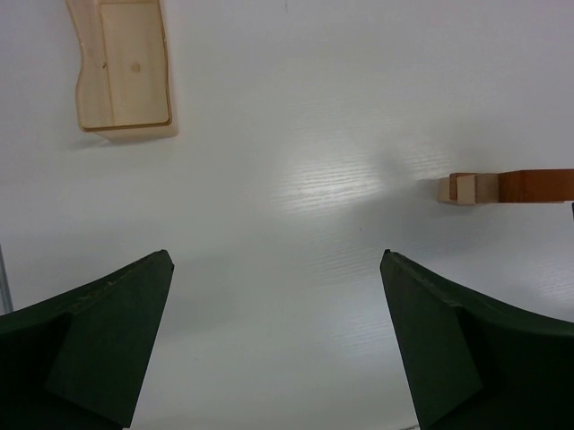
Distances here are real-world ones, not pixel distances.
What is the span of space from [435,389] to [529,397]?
0.125ft

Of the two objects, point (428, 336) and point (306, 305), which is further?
point (306, 305)

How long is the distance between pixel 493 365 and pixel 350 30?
16.57 inches

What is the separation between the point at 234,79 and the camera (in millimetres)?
389

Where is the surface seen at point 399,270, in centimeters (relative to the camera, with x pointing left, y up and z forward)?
(-3.9, -2.0, 12.5)

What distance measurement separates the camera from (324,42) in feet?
1.326

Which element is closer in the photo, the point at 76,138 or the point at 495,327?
the point at 495,327

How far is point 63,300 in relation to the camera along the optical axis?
92 mm

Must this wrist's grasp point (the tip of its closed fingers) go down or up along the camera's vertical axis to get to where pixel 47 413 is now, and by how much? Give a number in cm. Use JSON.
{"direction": "down", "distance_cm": 2.4}

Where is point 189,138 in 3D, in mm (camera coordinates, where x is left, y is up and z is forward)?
(110, 84, 382)

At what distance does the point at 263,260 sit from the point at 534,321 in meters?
0.335

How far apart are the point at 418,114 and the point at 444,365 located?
386mm

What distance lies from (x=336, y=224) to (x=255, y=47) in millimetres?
221

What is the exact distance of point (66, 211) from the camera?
0.364 m

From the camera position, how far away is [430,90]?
0.425m

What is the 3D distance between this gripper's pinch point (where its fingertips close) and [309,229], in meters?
0.256

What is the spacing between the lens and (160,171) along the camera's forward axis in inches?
14.89

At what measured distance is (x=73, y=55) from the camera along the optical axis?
364 millimetres

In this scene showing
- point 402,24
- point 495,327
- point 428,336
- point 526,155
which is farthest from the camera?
point 526,155

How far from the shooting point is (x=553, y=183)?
31.7 cm

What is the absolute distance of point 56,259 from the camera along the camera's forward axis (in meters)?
0.363

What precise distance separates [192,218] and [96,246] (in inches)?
4.08

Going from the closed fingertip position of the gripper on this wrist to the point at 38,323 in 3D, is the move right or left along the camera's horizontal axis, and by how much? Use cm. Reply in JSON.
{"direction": "left", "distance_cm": 4.7}

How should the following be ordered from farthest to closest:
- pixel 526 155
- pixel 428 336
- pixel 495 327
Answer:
pixel 526 155 > pixel 428 336 > pixel 495 327

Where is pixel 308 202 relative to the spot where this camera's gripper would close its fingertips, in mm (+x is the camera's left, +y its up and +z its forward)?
(-28, 34, 254)

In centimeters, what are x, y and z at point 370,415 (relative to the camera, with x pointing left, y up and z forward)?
(-9.6, -24.0, 41.7)

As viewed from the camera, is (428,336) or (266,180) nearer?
(428,336)
